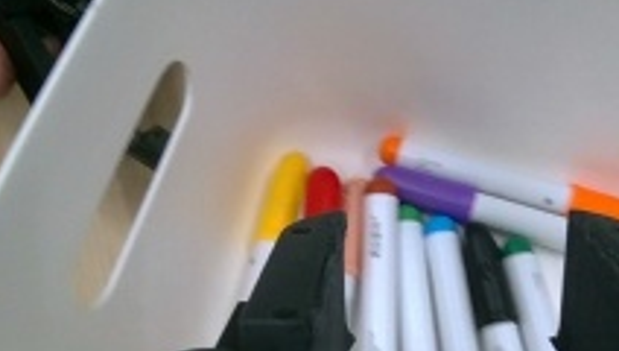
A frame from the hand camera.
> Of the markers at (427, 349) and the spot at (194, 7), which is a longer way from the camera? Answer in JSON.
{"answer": "markers at (427, 349)"}
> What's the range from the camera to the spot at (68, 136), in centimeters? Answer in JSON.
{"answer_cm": 17.0}
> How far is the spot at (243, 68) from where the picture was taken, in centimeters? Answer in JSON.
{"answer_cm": 25.2}
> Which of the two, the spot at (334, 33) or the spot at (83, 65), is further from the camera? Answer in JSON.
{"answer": "spot at (334, 33)"}
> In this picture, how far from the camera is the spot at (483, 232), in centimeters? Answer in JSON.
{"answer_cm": 27.3}
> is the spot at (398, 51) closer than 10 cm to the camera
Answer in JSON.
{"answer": false}
